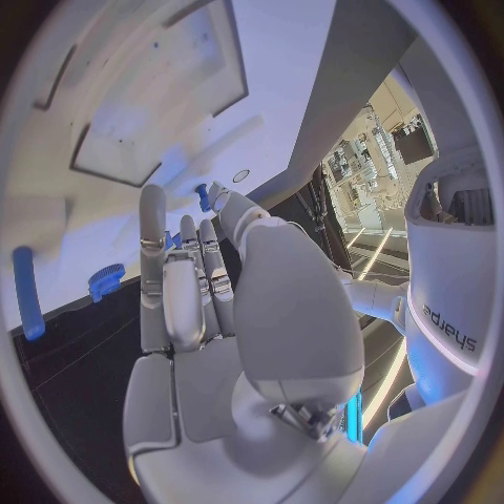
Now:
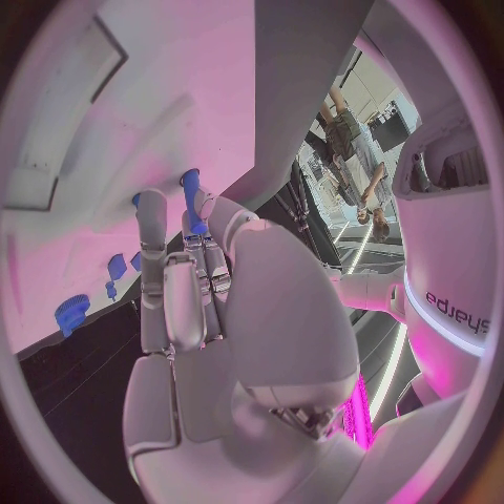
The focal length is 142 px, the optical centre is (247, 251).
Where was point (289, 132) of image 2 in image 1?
[320, 143]
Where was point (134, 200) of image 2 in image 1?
[196, 187]
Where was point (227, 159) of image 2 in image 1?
[269, 162]
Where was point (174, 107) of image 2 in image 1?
[248, 122]
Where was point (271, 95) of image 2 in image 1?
[314, 116]
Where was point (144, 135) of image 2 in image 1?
[221, 139]
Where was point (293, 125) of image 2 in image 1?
[325, 137]
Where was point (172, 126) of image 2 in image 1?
[241, 135]
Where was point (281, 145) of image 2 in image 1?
[312, 152]
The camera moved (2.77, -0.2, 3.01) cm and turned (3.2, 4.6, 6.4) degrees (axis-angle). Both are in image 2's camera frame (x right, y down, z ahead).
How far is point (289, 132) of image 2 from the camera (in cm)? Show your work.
Same point in image 1: (320, 143)
Lens distortion: too large to triangulate
Depth ≈ 19.0 cm
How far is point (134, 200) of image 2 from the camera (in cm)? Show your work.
Same point in image 1: (196, 187)
Lens distortion: too large to triangulate
Depth ≈ 8.8 cm
